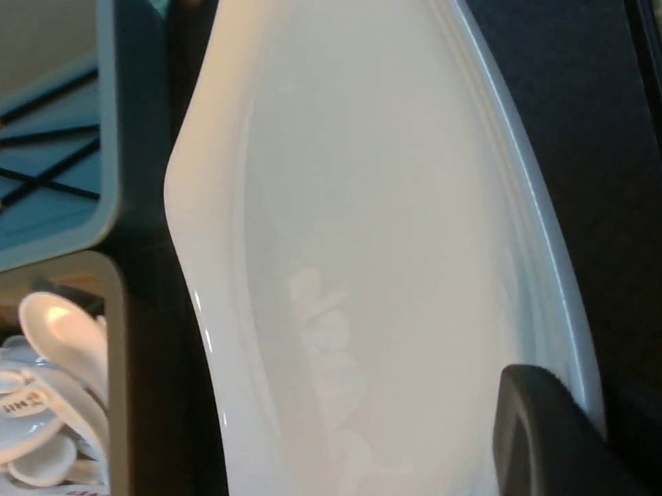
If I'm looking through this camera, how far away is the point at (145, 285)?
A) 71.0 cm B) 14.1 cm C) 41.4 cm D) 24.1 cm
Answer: C
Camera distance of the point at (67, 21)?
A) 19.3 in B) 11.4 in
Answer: A
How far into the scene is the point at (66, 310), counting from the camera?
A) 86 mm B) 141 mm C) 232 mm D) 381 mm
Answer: D
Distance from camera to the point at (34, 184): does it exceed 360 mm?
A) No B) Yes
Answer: B
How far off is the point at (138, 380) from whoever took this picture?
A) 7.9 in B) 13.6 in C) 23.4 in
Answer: B
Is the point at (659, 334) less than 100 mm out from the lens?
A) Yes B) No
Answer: B
